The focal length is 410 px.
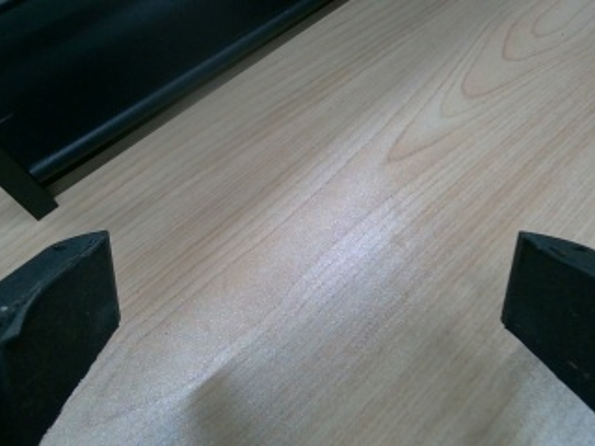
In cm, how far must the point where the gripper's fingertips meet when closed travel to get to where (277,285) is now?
3.4

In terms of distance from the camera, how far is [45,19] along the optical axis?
0.275 metres

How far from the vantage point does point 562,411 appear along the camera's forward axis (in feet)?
0.370

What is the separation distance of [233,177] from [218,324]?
69 millimetres

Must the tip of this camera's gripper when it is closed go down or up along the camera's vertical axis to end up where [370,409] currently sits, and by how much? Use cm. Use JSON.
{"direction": "down", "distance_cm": 4.6}

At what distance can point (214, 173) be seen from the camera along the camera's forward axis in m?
0.181

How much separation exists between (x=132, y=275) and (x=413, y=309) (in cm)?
10.3

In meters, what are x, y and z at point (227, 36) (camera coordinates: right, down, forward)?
(-0.040, -0.108, 0.230)

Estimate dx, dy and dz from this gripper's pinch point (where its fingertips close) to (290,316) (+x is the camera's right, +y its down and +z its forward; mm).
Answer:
(-4, 24, 23)

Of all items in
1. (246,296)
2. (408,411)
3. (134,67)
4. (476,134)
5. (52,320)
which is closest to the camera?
(52,320)

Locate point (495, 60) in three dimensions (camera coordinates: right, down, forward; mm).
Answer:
(98, -81, 207)

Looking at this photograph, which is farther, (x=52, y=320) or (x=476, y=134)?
(x=476, y=134)

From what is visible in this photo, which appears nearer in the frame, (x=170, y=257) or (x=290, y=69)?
(x=170, y=257)

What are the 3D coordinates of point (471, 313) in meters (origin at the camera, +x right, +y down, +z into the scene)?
(0.055, 0.029, 0.131)

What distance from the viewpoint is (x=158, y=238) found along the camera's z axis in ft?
0.531

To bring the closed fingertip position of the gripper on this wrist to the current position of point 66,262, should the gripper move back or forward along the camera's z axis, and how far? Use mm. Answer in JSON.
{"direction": "back", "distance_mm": 42}

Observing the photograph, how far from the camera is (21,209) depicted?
0.179m

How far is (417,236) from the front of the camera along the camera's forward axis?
0.493ft

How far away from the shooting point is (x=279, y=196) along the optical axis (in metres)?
0.169

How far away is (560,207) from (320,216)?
86mm

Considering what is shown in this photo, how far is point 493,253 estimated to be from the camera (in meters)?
0.143

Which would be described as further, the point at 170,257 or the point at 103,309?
the point at 170,257

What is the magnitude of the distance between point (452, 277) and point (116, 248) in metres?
0.129

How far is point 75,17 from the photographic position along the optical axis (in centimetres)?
27.0

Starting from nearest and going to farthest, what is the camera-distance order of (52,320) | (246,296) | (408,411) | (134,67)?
(52,320) < (408,411) < (246,296) < (134,67)

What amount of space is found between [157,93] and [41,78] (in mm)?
84

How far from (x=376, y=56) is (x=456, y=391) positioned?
172mm
